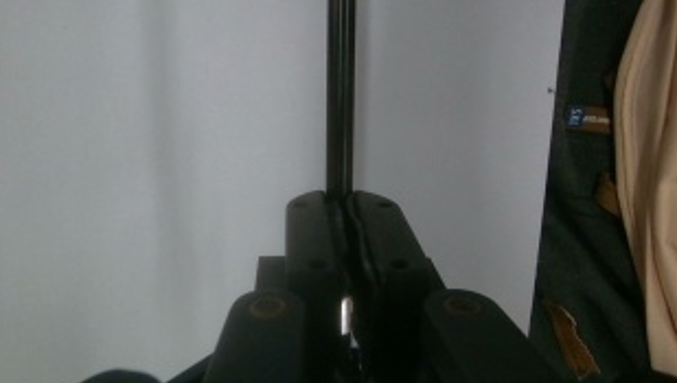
(1) Estimate depth: the spot at pixel (161,180).
Solution: 16.8 centimeters.
(2) Depth to the spot at pixel (237,163), please.
Solution: 17.3 centimeters.
(3) From the camera, how far is the spot at pixel (570,173)?
Solution: I'd estimate 25.7 centimeters.
(4) Could you tell me how far apart the spot at pixel (161,180) and the spot at pixel (570,173) really are?
Solution: Looks like 20.4 centimeters.
(5) How far away does the spot at pixel (487,338) sit from the point where this was shot?
Solution: The spot at pixel (487,338) sits about 6.7 centimeters away.
(6) Where along the depth axis is the spot at pixel (485,36), counting from the camera?
Solution: 19.1 centimeters or so.
